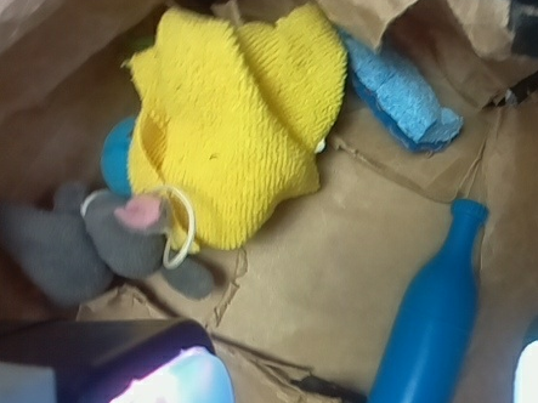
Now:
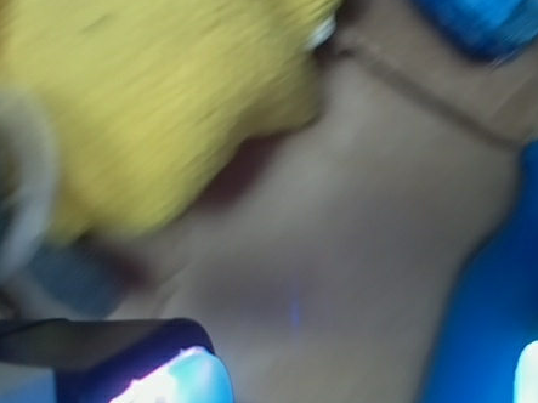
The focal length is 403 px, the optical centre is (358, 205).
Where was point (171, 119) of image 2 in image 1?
[243, 198]
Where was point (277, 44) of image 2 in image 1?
[293, 161]
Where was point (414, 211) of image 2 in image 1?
[382, 243]
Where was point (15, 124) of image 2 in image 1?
[171, 201]
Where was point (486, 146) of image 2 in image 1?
[429, 202]
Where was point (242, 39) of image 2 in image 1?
[276, 161]
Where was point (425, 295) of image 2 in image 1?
[389, 296]
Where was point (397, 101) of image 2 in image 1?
[371, 176]
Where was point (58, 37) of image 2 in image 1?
[192, 161]
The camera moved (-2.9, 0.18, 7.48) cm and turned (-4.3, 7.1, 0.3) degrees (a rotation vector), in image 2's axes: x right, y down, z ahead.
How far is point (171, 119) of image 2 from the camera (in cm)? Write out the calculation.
In image 1: (243, 198)
Lens distortion: small
Corrected for the turn = (243, 198) rotated by (4.3, -7.1, -0.3) degrees = (186, 167)
Shift in y = 167 - 119 = 48 px
Pixels from centre = 167 - 205 = -38 px
Depth = (focal length * move down - pixels from centre * move ahead) / shift = (403 * 0.18 - (-38) * 7.48) / 48 = (72.54 - (-284.24)) / 48 = 356.78 / 48 = 7.4 cm
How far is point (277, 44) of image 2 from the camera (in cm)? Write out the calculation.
In image 1: (293, 161)
Lens distortion: small
Corrected for the turn = (293, 161) rotated by (4.3, -7.1, -0.3) degrees = (239, 129)
Shift in y = 129 - 44 = 85 px
Pixels from centre = 129 - 205 = -76 px
Depth = (focal length * move down - pixels from centre * move ahead) / shift = (403 * 0.18 - (-76) * 7.48) / 85 = (72.54 - (-568.48)) / 85 = 641.02 / 85 = 7.5 cm
